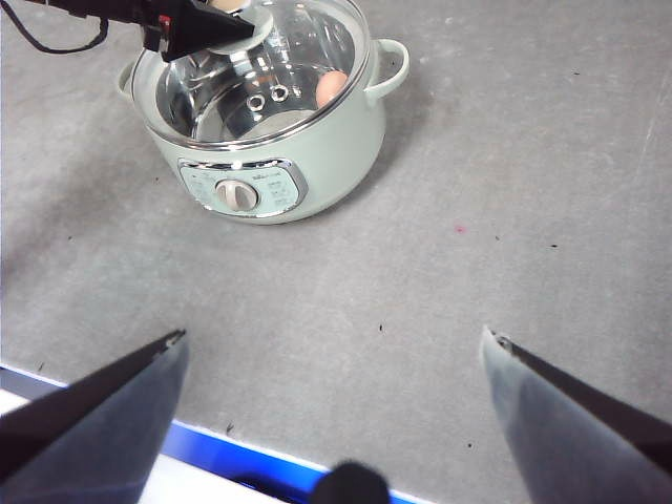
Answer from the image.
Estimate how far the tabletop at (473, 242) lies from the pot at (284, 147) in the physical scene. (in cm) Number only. 20.7
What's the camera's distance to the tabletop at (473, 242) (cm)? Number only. 47.2
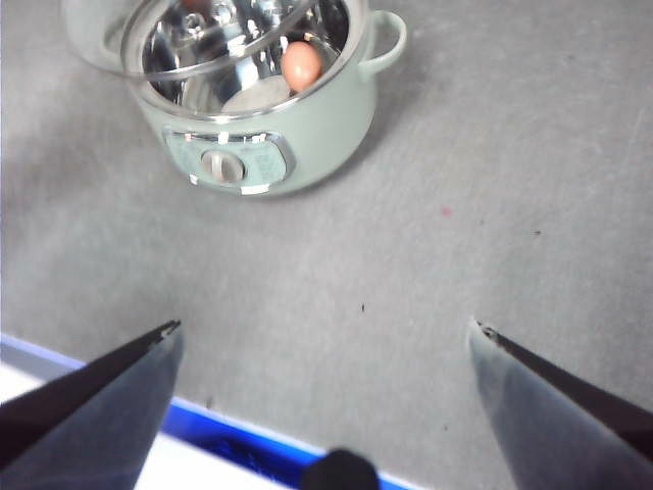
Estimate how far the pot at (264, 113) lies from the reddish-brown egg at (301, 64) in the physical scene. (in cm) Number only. 11.6
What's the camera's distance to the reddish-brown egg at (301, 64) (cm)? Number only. 46.9
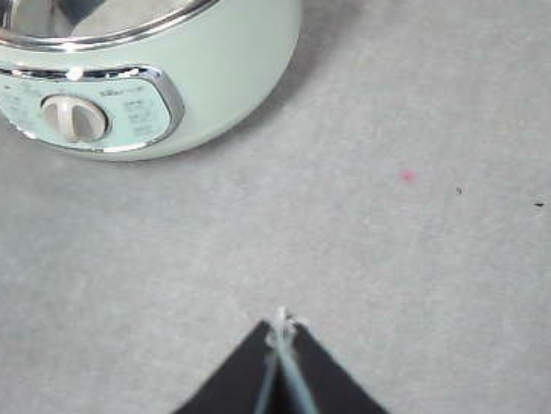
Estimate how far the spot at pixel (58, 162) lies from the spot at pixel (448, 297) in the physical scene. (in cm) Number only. 29.4
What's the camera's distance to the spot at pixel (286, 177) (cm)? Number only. 48.6
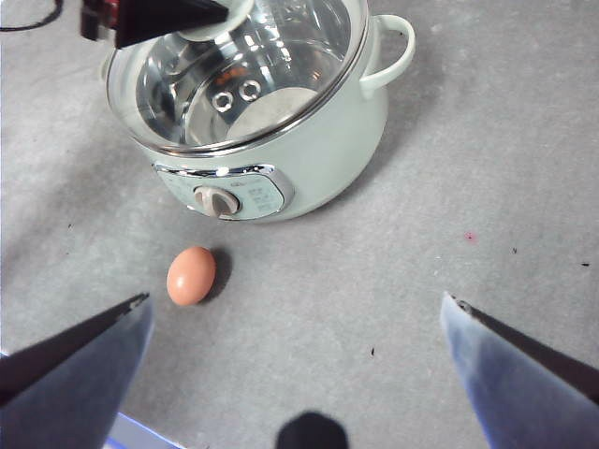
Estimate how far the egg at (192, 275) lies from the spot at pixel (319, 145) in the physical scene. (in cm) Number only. 17.1
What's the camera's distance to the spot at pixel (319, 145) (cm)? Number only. 33.7
